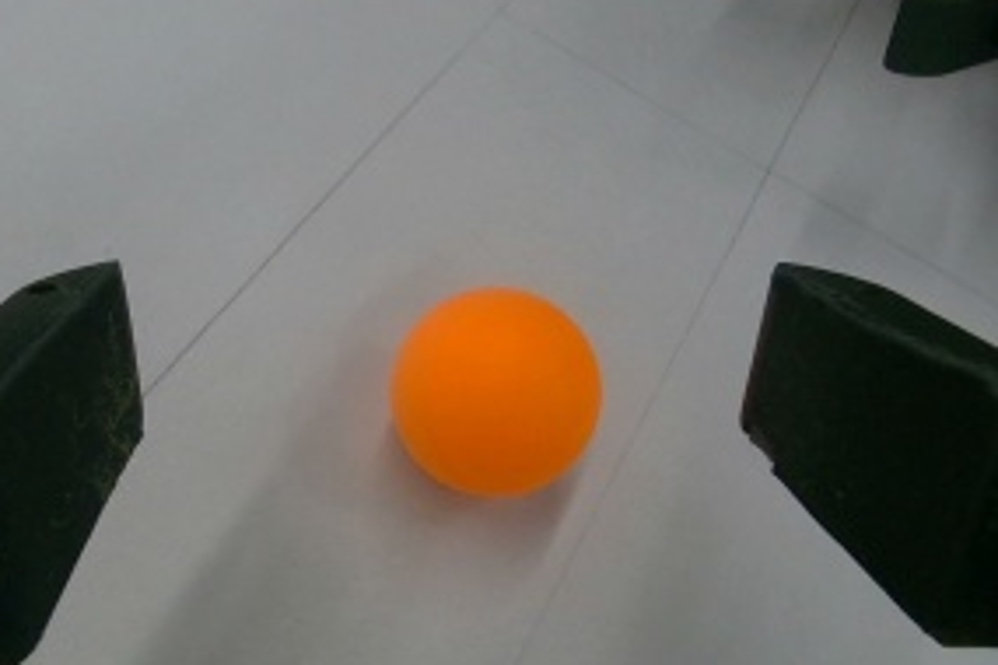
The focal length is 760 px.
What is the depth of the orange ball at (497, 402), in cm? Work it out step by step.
Actual size ~ 3.8 cm
Edge pixels: (497, 288), (497, 495)
Apparent size = 495 - 288 = 207 px
Depth = focal length * actual size / apparent size = 760 * 3.8 / 207 = 14.0 cm
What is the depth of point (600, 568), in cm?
15.7
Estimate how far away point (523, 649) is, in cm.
14.7
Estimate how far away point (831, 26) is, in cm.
25.6
